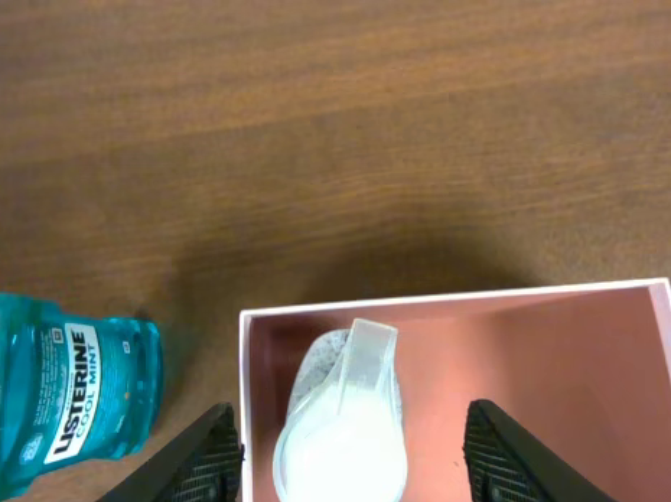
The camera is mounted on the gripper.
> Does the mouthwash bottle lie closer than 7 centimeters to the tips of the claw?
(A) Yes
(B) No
B
